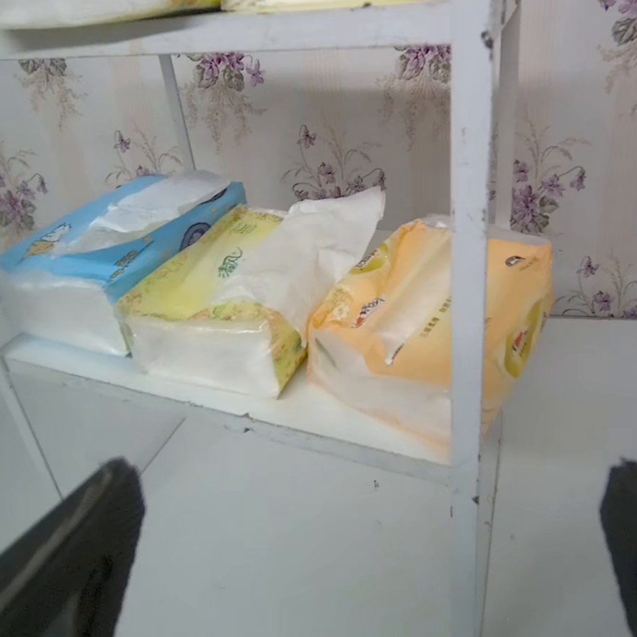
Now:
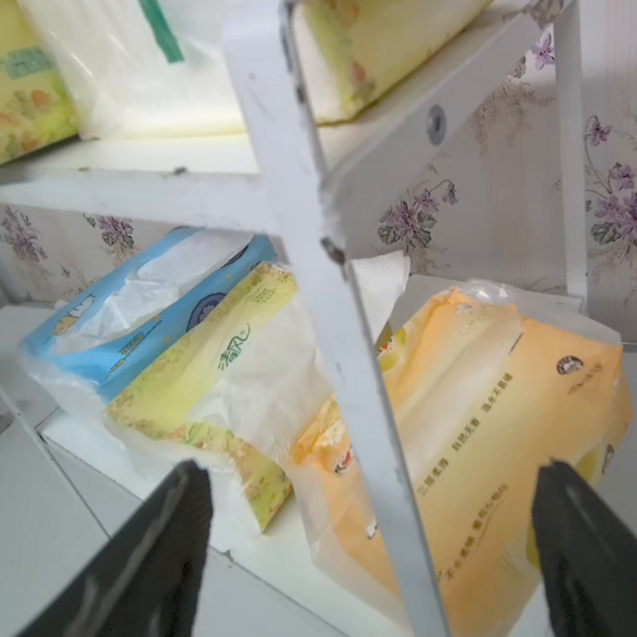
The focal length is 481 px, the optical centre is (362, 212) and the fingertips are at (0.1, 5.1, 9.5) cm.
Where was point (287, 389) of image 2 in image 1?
[300, 278]
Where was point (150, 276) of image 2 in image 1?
[134, 205]
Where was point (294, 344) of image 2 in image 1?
[295, 253]
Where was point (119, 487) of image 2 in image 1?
[113, 388]
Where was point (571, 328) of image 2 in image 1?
[512, 239]
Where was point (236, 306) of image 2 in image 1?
[222, 234]
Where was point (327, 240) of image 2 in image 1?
[485, 32]
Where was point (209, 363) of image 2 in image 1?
[208, 273]
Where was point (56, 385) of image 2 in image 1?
[52, 290]
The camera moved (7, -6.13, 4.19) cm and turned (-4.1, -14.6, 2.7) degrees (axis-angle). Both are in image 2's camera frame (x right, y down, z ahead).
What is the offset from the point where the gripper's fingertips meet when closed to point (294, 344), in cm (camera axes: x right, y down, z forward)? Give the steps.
Match in image 1: (295, 253)
Lens distortion: small
Corrected for the turn = (295, 253) rotated by (4.1, 14.6, -2.7) degrees = (419, 218)
Parallax in y = 218 − 344 = -126 px
Pixels from centre = 218 − 212 = 6 px
Depth = (focal length × move down − pixels from centre × move ahead) ÷ parallax = (481 × (-6.13) − 6 × 4.19) ÷ (-126) = (-2948.53 − 25.14) ÷ (-126) = -2973.67 ÷ (-126) = 23.6 cm
Right of the camera ≈ -3.3 cm
Down from the camera ≈ 6.1 cm
Offset = (right, down, depth) − fingertips = (-3.3, 6.1, 23.6) − (0.1, 5.1, 9.5) = (-3.4, 1.0, 14.1) cm
Would the fingertips close on that exact spot? no
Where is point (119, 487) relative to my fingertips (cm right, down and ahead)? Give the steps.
Match in image 1: (113, 388)
Lens distortion: small
Corrected for the turn = (113, 388) rotated by (4.1, 14.6, -2.7) degrees = (263, 344)
Parallax in x = 263 − 119 = 144 px
Pixels from centre = 263 − 362 = -99 px
Depth = (focal length × move right − pixels from centre × move ahead) ÷ parallax = (481 × 7 − (-99) × 4.19) ÷ 144 = (3367 − (-414.81)) ÷ 144 = 3781.81 ÷ 144 = 26.3 cm
Right of the camera ≈ -13.4 cm
Down from the camera ≈ 14.1 cm
Offset = (right, down, depth) − fingertips = (-13.4, 14.1, 26.3) − (0.1, 5.1, 9.5) = (-13.5, 9.0, 16.8) cm
Would the fingertips close on that exact spot? no
